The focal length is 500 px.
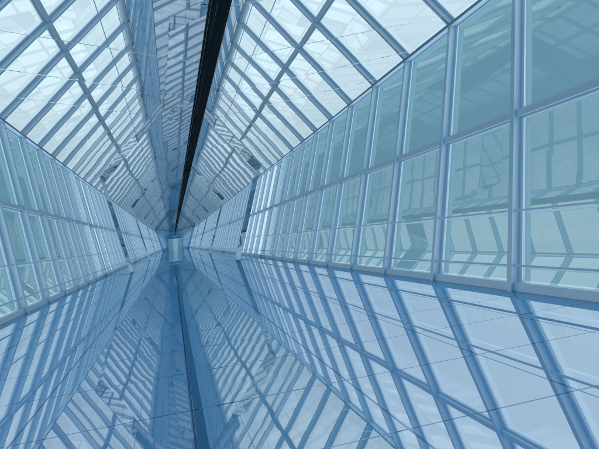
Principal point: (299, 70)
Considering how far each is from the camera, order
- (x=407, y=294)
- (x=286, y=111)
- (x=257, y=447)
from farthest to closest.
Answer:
(x=286, y=111) → (x=407, y=294) → (x=257, y=447)

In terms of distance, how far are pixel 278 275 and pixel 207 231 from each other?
49.7 metres

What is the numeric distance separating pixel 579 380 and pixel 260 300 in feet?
19.1

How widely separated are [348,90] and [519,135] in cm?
634

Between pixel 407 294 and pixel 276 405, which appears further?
pixel 407 294

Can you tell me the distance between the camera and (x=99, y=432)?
284 centimetres

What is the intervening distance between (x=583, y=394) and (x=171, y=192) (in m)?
26.0

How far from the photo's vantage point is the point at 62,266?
2444cm

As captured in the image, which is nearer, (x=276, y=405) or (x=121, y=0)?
(x=276, y=405)

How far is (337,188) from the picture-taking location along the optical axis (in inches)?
559

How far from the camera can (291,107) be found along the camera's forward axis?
12774 millimetres

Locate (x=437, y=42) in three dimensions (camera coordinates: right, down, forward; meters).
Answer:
(12.54, -2.48, 44.90)

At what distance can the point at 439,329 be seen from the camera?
448 cm

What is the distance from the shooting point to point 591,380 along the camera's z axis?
9.20ft

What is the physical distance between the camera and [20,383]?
419 centimetres

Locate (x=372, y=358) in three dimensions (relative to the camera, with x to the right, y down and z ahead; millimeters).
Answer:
(556, 2199, 3782)

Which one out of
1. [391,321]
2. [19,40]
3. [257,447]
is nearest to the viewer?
[257,447]

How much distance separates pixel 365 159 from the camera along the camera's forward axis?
41.2 feet

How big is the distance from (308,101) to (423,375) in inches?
378

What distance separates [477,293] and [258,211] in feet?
60.3

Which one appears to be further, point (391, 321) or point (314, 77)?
point (314, 77)

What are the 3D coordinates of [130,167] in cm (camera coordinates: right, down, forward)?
(-646, 371, 1890)

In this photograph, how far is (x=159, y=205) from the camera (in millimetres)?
36217
